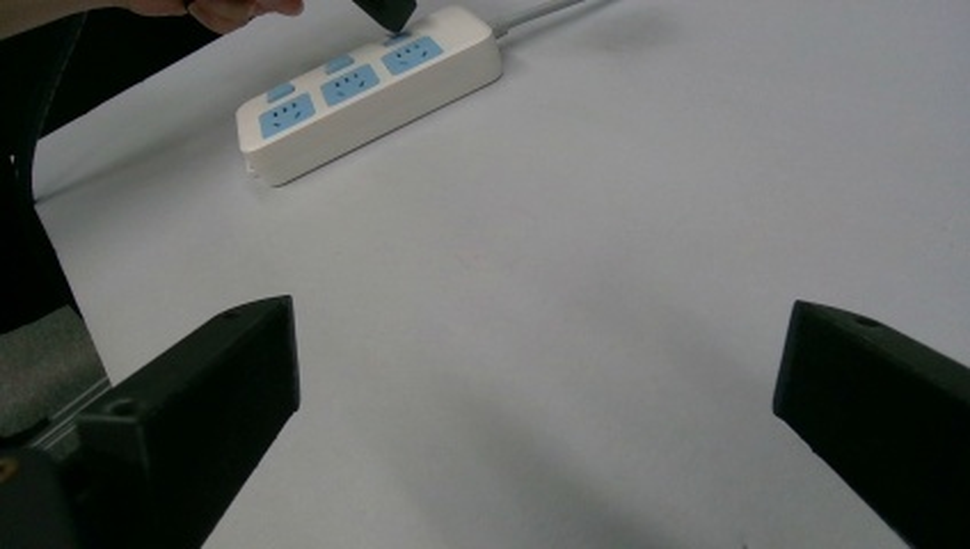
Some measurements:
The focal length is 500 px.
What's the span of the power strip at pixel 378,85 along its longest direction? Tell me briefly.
Approximately 16.0 cm.
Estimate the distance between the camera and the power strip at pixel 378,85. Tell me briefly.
Close to 28.6 cm.
